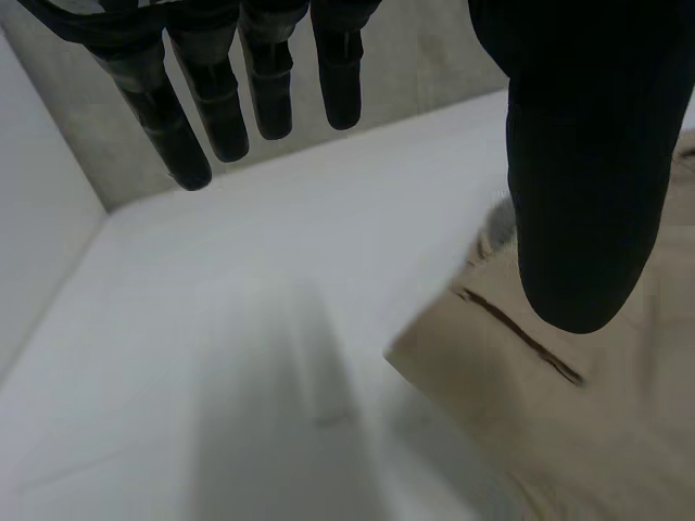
Q: Quick one: how much further out is the spot at pixel (x=312, y=286) than the spot at pixel (x=321, y=433)? Reply in plain English.
A: I'd say 12.3 centimeters.
Q: Is the spot at pixel (x=36, y=264) less than 20 centimeters out from the lens? (yes/no)
A: no
Q: Can you tell me whether the spot at pixel (x=146, y=479) or the spot at pixel (x=62, y=225) is closer to the camera? Reply in plain English.
A: That's the spot at pixel (x=146, y=479).
Q: what depth is the spot at pixel (x=401, y=137) at
Reply in plain English.
A: It's roughly 66.9 centimeters from the lens.
Q: is the spot at pixel (x=269, y=312) closer than 17 centimeters to the camera
(yes/no)
A: no
Q: For the log: distance between the spot at pixel (x=146, y=479) and the spot at pixel (x=62, y=225)? Reply in plain English.
A: I'd say 42.5 centimeters.
